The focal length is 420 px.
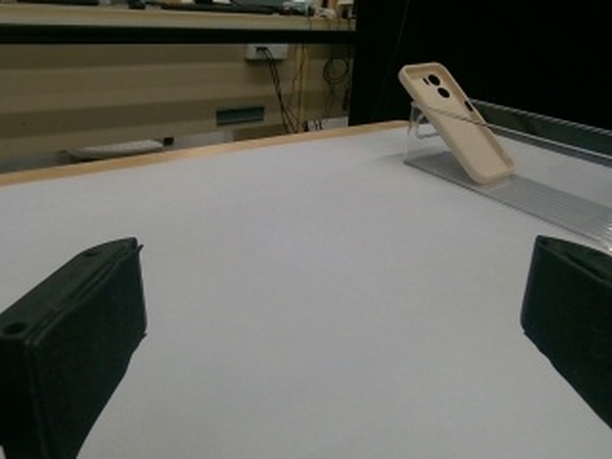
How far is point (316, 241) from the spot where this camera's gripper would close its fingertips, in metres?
0.221

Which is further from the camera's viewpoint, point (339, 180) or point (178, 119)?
point (178, 119)

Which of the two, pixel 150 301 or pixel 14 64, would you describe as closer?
pixel 150 301

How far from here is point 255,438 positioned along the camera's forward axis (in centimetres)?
17.9

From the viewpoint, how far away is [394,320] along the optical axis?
0.841 ft

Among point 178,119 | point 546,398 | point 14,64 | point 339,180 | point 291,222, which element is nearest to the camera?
point 546,398

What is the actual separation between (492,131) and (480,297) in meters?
0.240

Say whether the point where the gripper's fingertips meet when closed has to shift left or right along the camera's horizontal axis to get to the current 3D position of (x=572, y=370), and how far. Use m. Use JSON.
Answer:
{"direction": "right", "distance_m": 0.049}

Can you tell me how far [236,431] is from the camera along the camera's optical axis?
0.595 feet

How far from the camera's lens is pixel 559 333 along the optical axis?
8.8cm

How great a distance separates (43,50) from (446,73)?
120.0 centimetres

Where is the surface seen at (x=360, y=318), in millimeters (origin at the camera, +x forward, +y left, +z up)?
(256, -33, -54)

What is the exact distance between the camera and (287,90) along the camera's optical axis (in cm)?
173.4

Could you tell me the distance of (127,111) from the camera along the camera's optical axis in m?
1.405

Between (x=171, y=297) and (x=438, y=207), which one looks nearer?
(x=171, y=297)

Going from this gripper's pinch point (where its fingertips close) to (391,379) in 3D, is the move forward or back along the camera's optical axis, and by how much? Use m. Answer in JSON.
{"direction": "forward", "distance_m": 0.101}

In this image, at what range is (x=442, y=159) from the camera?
512mm

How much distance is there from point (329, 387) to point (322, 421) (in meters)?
0.021

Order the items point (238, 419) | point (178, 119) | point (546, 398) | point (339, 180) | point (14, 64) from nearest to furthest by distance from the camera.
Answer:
point (238, 419) < point (546, 398) < point (339, 180) < point (14, 64) < point (178, 119)

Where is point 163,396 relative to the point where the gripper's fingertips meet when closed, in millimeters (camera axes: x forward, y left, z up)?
(80, 72, -72)

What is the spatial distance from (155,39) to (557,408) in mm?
1156

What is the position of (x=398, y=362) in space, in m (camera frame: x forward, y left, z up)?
(0.226, -0.050, -0.072)

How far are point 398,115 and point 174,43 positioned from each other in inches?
31.47

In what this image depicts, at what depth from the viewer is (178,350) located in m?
0.221

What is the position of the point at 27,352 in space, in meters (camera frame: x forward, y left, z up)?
(0.053, 0.037, -0.017)

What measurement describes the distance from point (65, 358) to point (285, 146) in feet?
1.672

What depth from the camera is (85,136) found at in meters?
1.366
